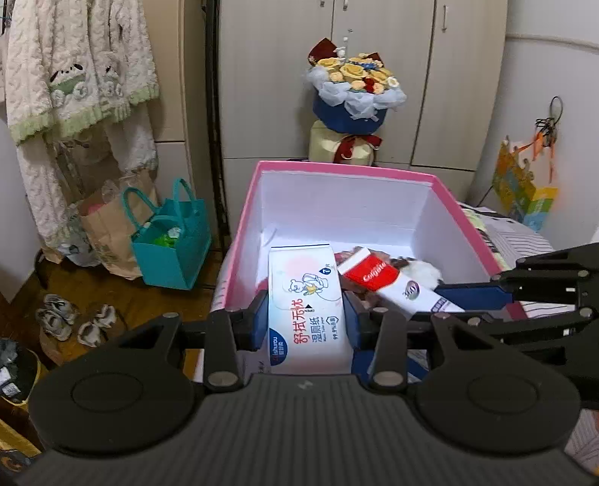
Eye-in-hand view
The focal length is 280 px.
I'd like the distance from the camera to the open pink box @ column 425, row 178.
Maybe 0.297 meters.

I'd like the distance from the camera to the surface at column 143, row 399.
Maybe 0.049 meters.

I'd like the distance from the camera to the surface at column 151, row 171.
Maybe 1.031 meters.

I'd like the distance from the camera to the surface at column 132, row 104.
Maybe 0.747 meters.

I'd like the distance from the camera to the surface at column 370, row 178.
Maybe 0.301 meters.

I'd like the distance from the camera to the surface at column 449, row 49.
Maybe 0.715 meters.

